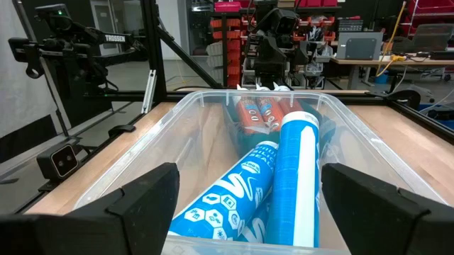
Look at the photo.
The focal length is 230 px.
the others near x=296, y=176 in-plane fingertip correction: 52 millimetres to the right, 58 millimetres down
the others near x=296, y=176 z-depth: 209 millimetres
